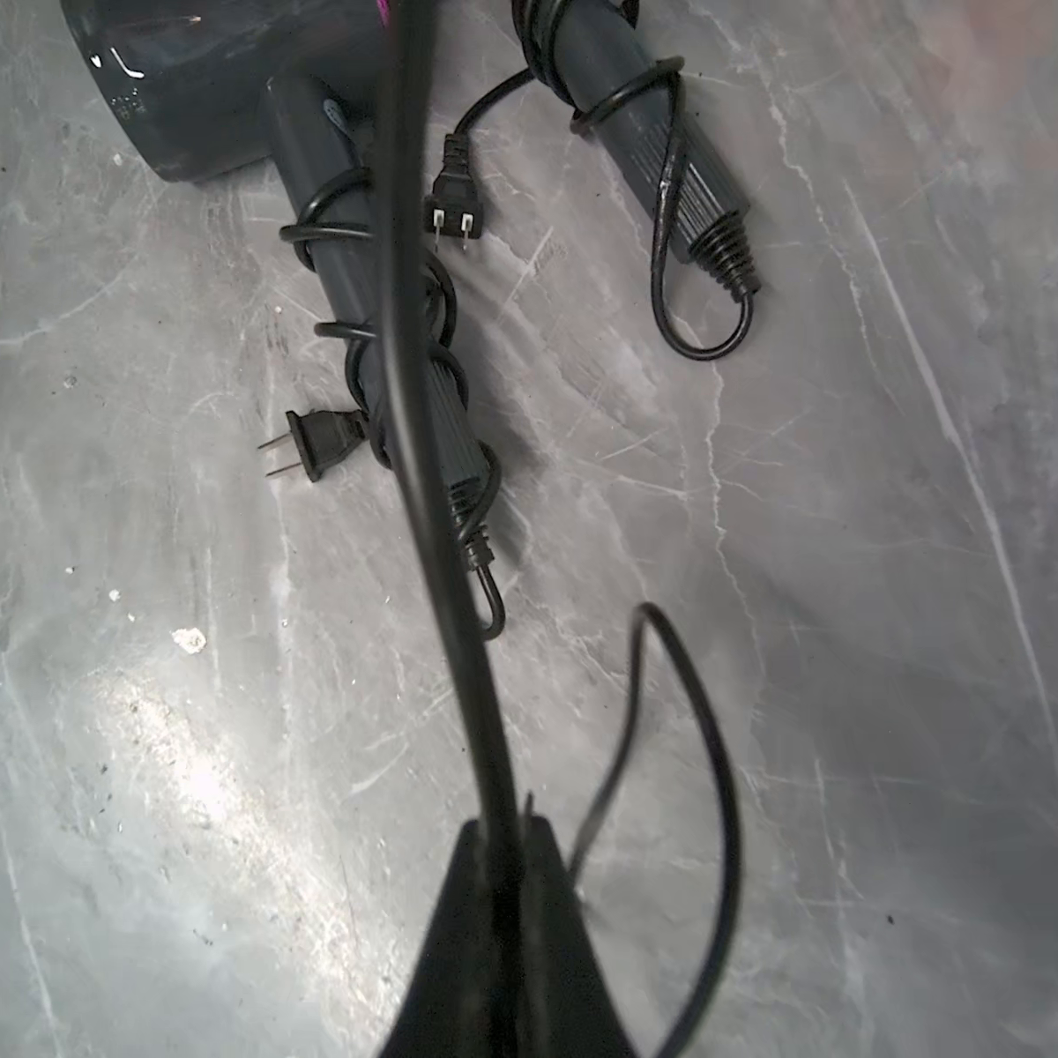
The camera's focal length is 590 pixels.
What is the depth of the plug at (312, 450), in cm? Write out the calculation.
Physical size ≈ 2.7 cm
Opposite edges: (312, 411), (312, 481)
Size in pixels = 481 − 411 = 70 px
Distance from the camera = focal length × physical size / size in pixels = 590 × 2.7 / 70 = 22.8 cm
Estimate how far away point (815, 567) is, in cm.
24.5
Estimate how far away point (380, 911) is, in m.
0.222
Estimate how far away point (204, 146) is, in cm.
23.9
